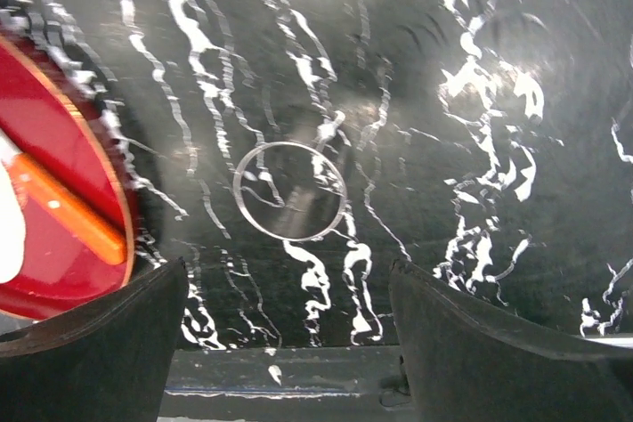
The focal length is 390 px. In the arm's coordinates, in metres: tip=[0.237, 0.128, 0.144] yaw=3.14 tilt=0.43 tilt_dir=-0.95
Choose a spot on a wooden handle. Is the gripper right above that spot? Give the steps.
Wooden handle: at (91, 229)
Where the gripper would land: (327, 148)
Error right in the image ≈ -0.186 m
Error up in the image ≈ -0.074 m
Image right, in the arm's axes = (cos(yaw), sin(yaw)) = (cos(3.14), sin(3.14)) = (-1.000, 0.002)
Image up, in the arm's axes = (-sin(yaw), cos(yaw)) = (-0.002, -1.000)
Move = error right × image right + error up × image up = -0.186 × (-1.000, 0.002) + (-0.074) × (-0.002, -1.000) = (0.186, 0.074) m
Target = tip + move = (0.237, 0.128) + (0.186, 0.074) = (0.423, 0.202) m
Distance to move = √(0.186² + 0.074²) = 0.200 m
Lined up (within 0.02 m)? 0.200 ≥ 0.02, so no
